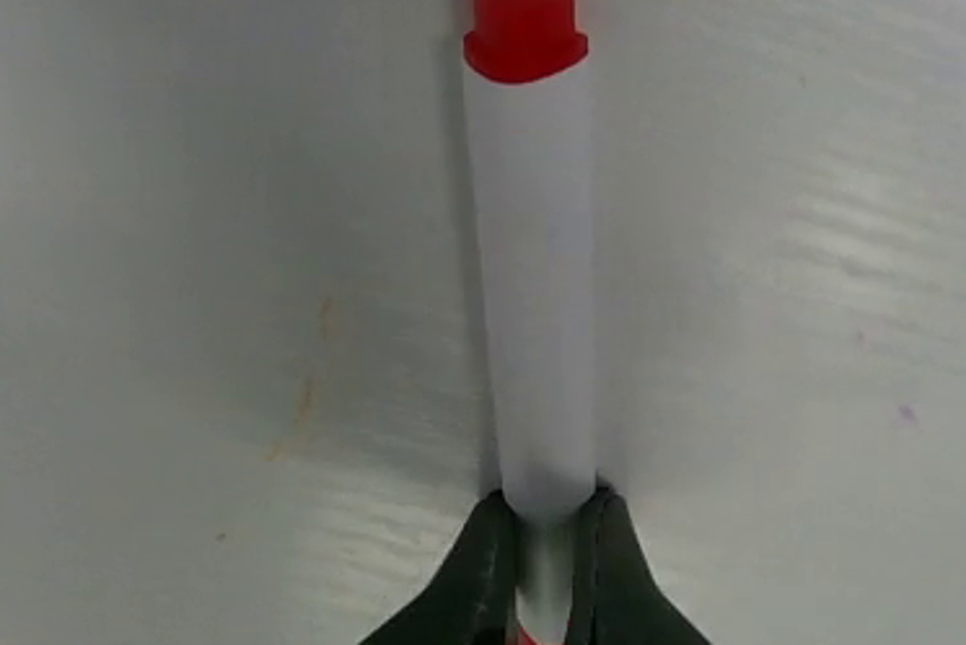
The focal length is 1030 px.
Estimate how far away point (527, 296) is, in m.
0.119
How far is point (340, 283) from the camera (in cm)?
12.5
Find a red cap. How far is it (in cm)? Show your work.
Location: (521, 42)
Edges: (470, 32), (578, 32)
Apparent size = 578 - 470 = 108 px
Actual size: about 1.1 cm
Distance from the camera = focal length * actual size / apparent size = 1030 * 1.1 / 108 = 10.5 cm
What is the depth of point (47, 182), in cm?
11.6
